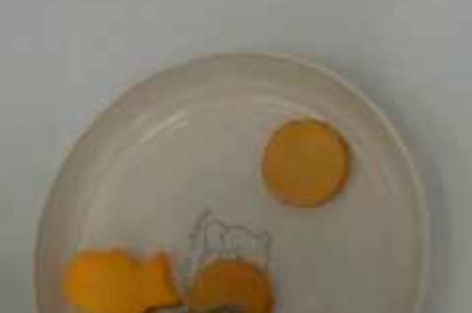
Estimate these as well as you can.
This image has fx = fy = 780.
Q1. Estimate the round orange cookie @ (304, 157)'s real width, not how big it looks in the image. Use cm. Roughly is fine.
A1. 4 centimetres

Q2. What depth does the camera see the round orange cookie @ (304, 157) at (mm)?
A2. 368 millimetres

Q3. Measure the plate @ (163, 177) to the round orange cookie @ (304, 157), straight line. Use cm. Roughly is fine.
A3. 8 centimetres

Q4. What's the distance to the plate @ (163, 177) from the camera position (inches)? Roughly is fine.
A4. 16 inches

